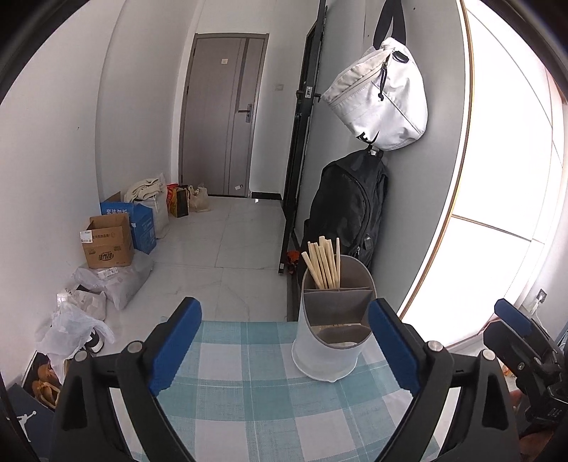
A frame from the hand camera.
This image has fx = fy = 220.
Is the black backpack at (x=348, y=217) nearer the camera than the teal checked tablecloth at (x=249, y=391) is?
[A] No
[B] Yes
[A]
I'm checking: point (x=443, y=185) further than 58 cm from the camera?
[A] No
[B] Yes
[A]
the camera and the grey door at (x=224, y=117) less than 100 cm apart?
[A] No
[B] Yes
[A]
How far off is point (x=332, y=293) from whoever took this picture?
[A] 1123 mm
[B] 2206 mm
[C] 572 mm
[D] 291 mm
[D]
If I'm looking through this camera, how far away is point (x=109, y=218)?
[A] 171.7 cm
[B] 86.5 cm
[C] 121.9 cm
[B]
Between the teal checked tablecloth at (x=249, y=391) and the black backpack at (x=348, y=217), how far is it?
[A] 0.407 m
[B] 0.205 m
[A]
